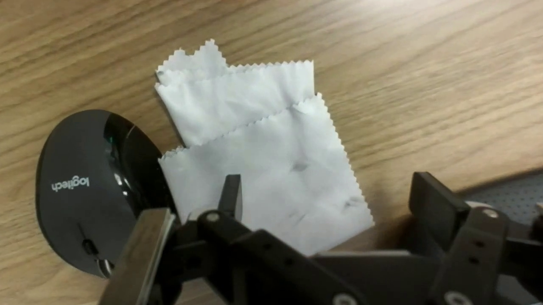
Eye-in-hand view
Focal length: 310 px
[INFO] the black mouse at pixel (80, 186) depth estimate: 158 mm
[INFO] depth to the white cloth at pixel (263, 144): 193 mm
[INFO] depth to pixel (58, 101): 195 mm
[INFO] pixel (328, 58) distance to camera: 185 mm
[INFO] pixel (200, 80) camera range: 187 mm
